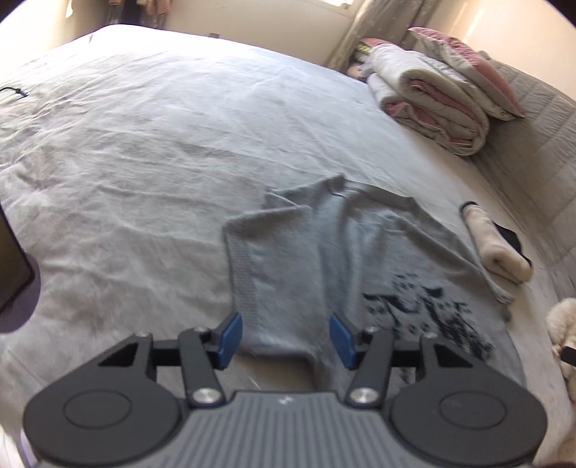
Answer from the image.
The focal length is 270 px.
pixel x=293, y=357 distance to camera (centimetres) = 21.6
foreground pick, pixel x=234, y=194 vs pixel x=142, y=350 = pixel x=142, y=350
distance from camera to pixel x=394, y=270 (centimetres) = 32.6
pixel x=508, y=325 vs pixel x=184, y=295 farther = pixel x=508, y=325
